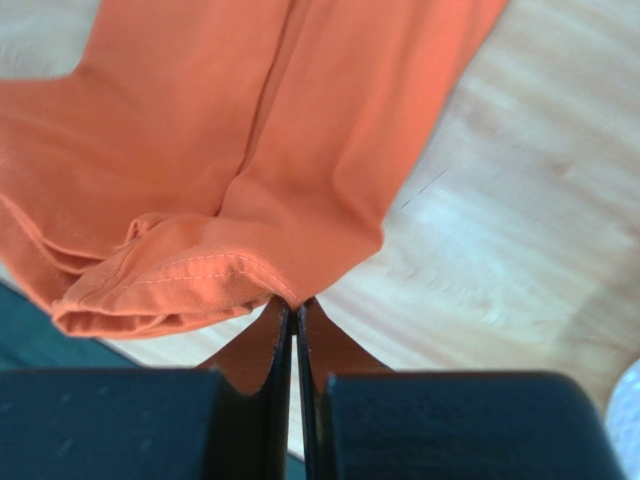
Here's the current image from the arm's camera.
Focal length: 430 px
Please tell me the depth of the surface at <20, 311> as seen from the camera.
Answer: It's 12.8in away.
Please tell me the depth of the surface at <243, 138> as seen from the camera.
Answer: It's 10.3in away.
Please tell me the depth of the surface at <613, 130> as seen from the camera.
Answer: It's 9.4in away.
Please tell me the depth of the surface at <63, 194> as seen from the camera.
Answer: It's 6.7in away.
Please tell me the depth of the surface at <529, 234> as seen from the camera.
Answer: It's 10.2in away.
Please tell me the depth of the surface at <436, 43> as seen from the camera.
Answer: It's 9.2in away.
